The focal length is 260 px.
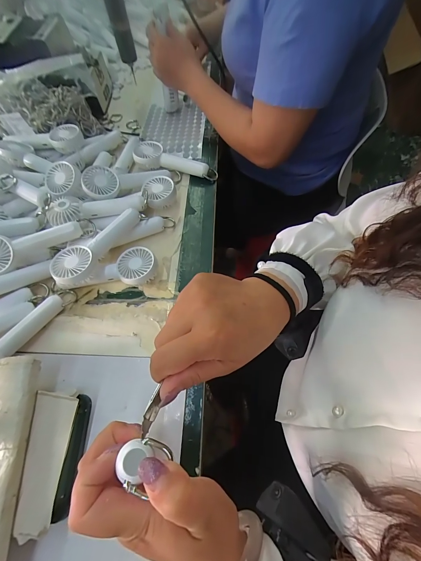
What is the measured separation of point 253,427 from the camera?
1.571 ft

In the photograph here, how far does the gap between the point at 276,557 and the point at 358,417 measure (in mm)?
119

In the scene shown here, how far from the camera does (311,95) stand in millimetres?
369

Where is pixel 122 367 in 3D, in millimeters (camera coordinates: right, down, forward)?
(-114, 112, 333)

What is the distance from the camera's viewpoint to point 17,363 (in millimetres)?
289

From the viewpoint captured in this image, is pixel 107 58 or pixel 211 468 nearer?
pixel 211 468

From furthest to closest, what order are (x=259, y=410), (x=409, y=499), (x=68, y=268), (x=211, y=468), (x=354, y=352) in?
(x=259, y=410), (x=211, y=468), (x=68, y=268), (x=354, y=352), (x=409, y=499)

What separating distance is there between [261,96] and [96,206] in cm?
30.7

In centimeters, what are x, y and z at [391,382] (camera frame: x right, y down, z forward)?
(13.2, 7.4, 18.8)

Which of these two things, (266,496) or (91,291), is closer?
(266,496)

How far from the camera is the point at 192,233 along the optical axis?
0.423 metres

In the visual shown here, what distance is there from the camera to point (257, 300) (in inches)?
8.39

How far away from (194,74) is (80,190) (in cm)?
29.7

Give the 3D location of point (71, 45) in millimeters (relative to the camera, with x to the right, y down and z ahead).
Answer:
(-285, -479, 526)

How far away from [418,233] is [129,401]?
1.088 feet

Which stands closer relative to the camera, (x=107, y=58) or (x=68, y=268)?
(x=68, y=268)

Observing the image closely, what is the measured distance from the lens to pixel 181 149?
0.518m

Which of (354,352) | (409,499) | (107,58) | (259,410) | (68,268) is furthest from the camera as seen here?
(107,58)

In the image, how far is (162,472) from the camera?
0.499 ft

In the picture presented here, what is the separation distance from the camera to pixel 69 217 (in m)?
0.389

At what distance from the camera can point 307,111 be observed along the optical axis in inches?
15.14

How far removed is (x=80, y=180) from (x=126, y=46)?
1.016ft

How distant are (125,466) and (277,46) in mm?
487
